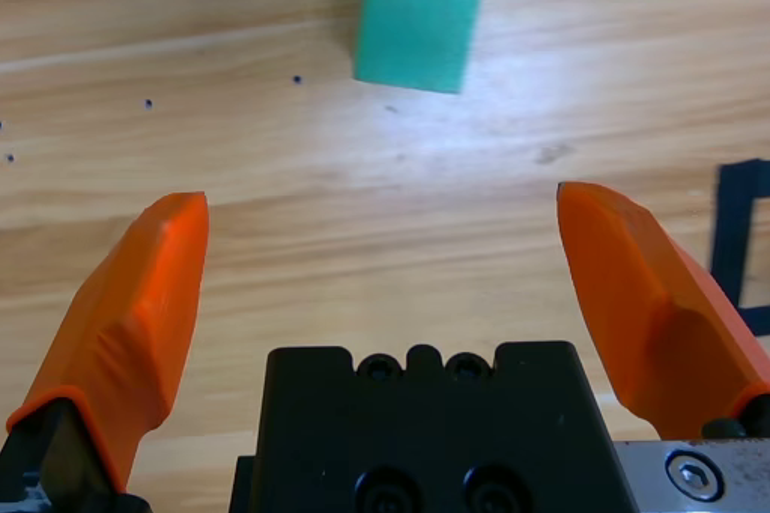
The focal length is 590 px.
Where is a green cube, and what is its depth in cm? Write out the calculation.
Pixel: (417, 14)
Opposite edges: (361, 23), (471, 38)
Size in the image = √((471 - 361)² + (38 - 23)²) = 111 px
Physical size ≈ 4.0 cm
Distance from the camera = focal length × physical size / size in the image = 590 × 4.0 / 111 = 21.3 cm
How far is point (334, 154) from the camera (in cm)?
27.1
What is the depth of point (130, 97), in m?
0.261
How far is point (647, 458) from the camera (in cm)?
6.8
